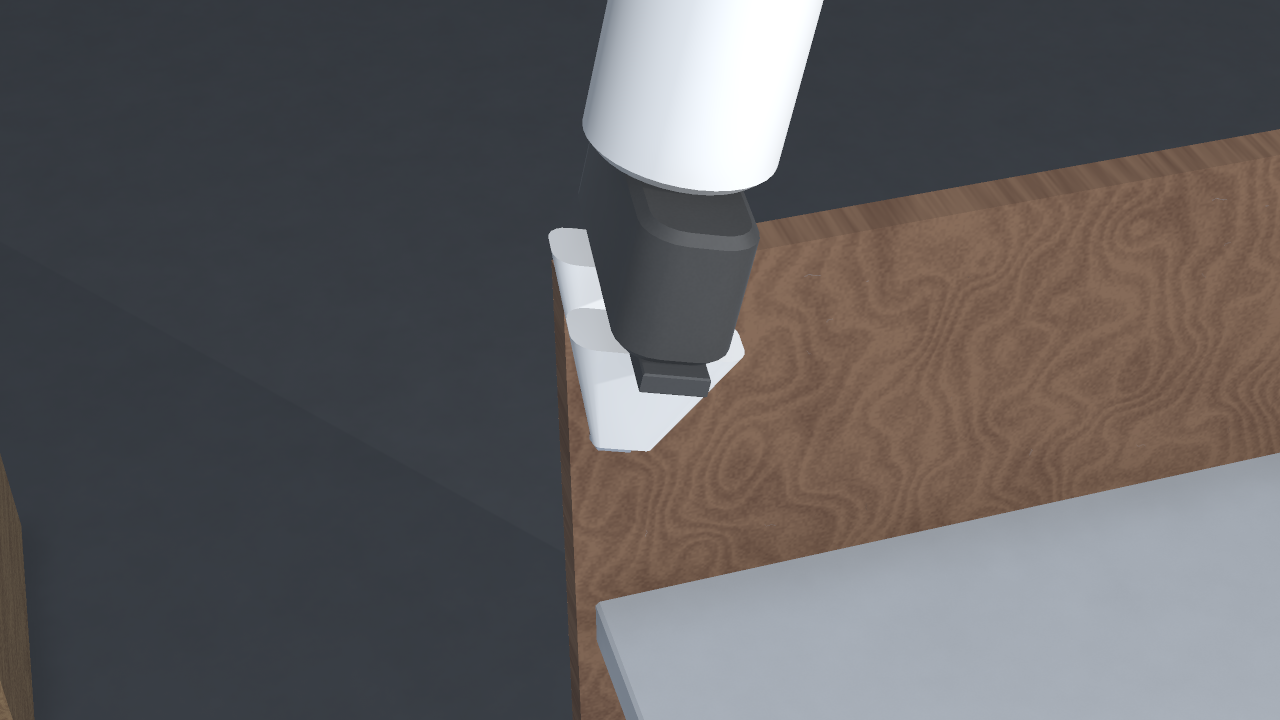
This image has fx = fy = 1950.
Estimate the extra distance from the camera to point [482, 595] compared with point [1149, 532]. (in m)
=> 1.03
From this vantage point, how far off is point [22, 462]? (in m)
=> 2.21
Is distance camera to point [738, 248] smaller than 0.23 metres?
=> no
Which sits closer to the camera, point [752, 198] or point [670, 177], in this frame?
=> point [670, 177]
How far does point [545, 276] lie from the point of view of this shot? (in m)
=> 2.47
